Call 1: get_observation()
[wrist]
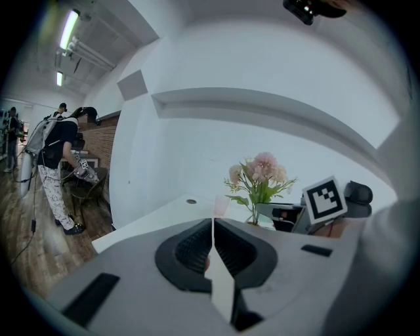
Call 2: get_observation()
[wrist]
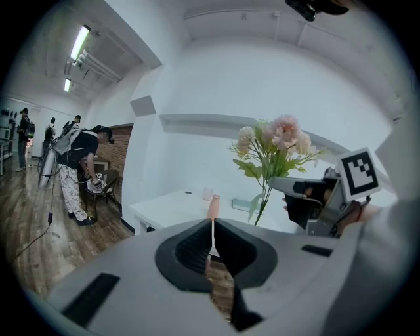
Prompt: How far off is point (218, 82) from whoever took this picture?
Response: 0.811 m.

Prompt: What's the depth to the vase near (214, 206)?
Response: 0.495 m.

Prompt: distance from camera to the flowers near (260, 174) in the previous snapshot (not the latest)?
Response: 0.233 m.

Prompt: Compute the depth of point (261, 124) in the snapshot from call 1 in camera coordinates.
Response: 0.600 m.

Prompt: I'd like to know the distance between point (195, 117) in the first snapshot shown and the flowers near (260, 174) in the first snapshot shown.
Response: 0.668 m.

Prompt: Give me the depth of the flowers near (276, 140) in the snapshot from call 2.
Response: 0.173 m.

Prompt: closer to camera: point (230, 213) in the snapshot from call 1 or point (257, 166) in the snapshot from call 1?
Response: Point (257, 166) in the snapshot from call 1.

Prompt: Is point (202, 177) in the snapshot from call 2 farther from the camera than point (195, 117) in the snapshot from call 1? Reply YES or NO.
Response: YES.

